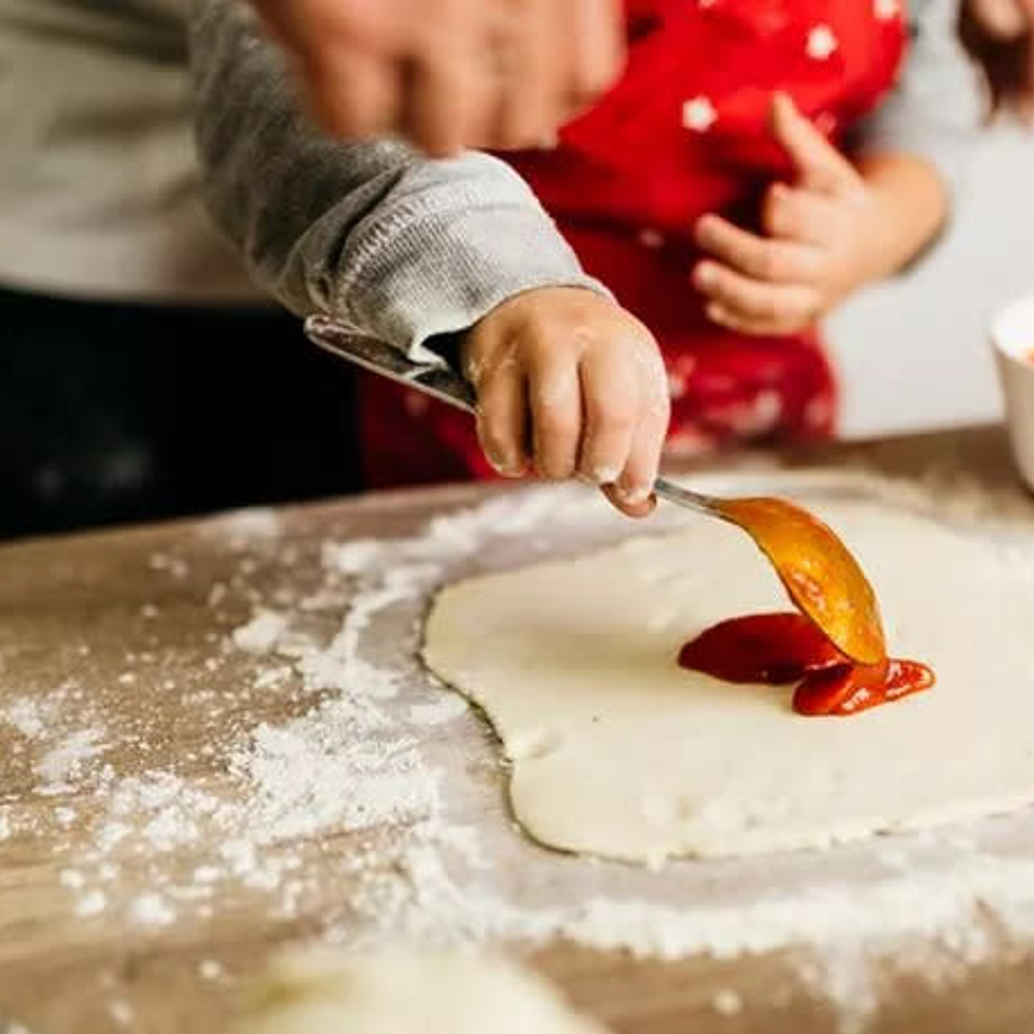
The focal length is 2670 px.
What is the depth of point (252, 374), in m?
1.186
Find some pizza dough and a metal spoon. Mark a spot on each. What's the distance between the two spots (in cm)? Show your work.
Pizza dough: pixel (750, 743), depth ≈ 83.5 cm
Metal spoon: pixel (759, 517), depth ≈ 88.0 cm
Offset across the image ≈ 7.2 cm
Depth offset = 88.0 - 83.5 = 4.5 cm
Total distance = √(offset across the image² + depth offset²) = √(7.2² + 4.5²) = 8.5 cm
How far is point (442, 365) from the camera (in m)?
0.870
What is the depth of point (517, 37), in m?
0.747
